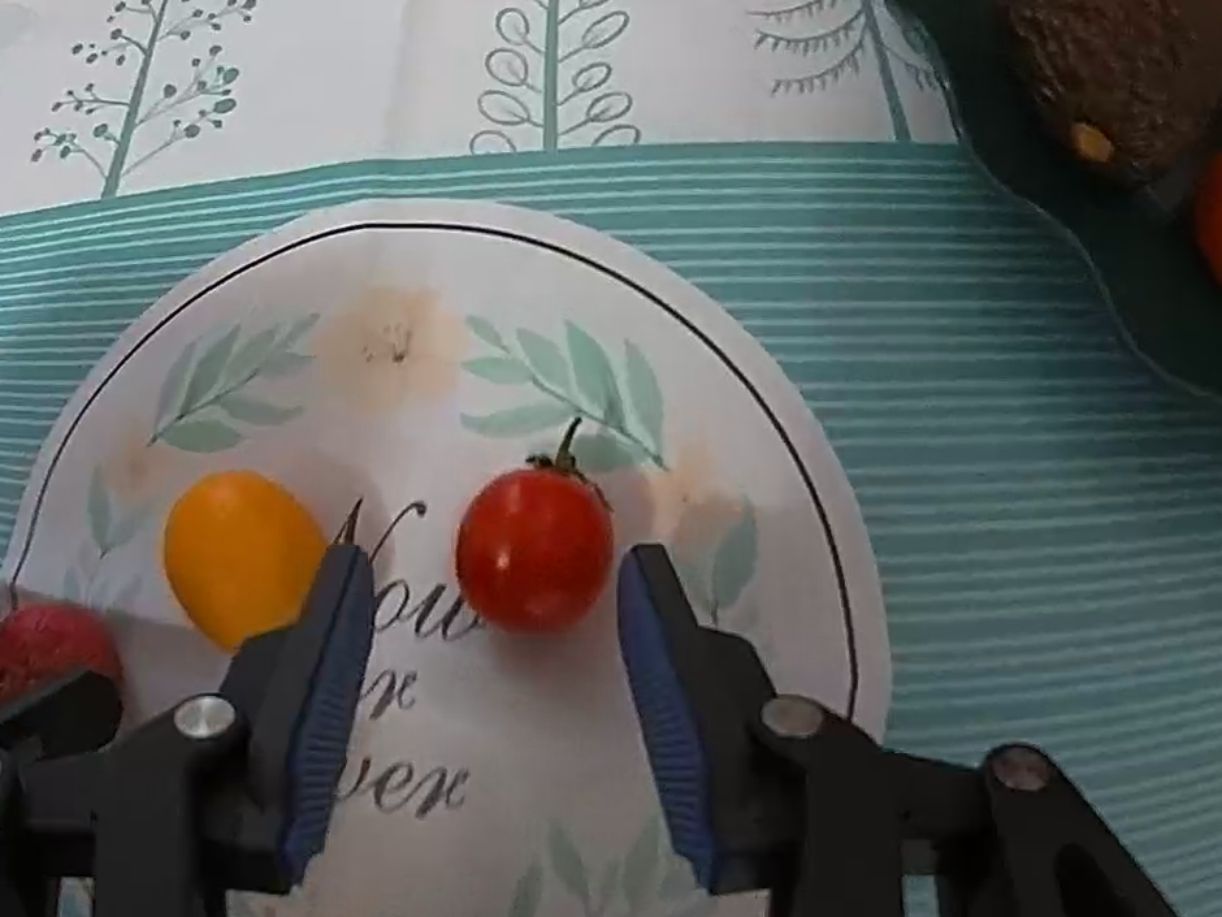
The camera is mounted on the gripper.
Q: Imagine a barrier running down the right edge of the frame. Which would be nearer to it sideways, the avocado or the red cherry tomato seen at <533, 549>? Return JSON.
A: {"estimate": "the avocado"}
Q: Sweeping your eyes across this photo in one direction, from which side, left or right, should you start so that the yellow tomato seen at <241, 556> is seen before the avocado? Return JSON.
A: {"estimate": "left"}
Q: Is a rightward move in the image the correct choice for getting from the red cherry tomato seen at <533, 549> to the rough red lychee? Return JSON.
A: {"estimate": "no"}
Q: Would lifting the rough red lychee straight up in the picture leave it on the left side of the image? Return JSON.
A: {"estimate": "yes"}
